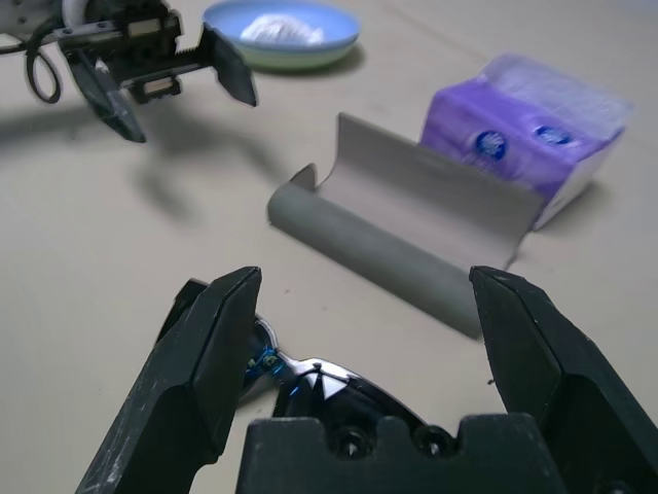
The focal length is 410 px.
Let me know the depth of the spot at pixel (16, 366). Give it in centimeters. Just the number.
20

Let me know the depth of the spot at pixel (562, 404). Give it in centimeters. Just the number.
8

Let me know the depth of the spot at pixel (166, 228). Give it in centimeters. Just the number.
27

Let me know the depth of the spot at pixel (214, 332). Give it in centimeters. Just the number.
9

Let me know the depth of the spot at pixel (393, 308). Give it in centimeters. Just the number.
25

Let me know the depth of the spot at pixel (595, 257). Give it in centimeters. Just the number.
31

